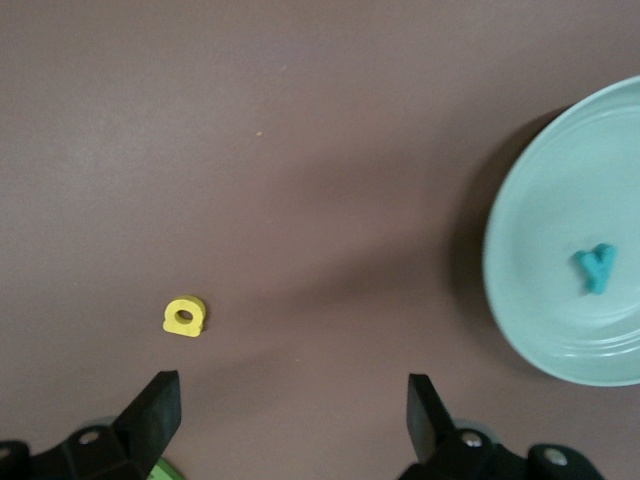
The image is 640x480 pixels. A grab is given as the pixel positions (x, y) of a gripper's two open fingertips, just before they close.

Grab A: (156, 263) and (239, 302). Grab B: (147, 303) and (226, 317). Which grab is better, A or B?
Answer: B

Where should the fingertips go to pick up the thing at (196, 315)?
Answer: [[151, 307], [222, 320]]

